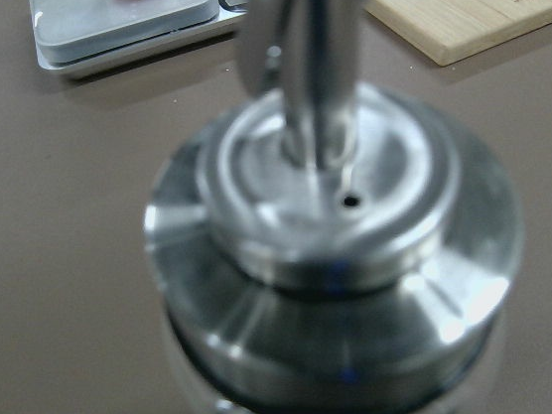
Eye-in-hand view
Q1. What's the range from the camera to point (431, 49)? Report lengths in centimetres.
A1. 34.5 centimetres

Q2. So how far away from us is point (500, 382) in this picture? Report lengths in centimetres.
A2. 20.0 centimetres

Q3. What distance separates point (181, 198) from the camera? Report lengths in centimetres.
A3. 13.9 centimetres

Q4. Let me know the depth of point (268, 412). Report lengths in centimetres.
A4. 13.1 centimetres

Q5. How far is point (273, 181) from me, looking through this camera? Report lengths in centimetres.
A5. 12.4 centimetres

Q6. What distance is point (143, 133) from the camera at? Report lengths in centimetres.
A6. 32.8 centimetres

